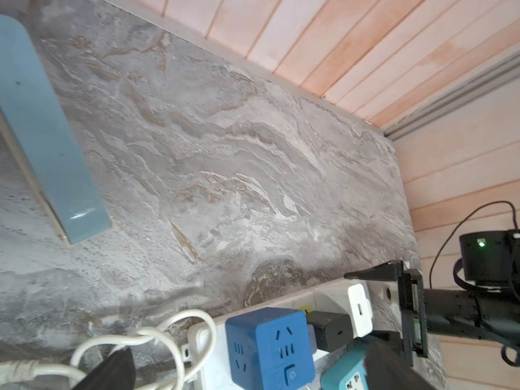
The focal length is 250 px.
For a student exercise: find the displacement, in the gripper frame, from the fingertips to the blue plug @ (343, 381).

12.8 centimeters right, 24.6 centimeters down, 13.8 centimeters forward.

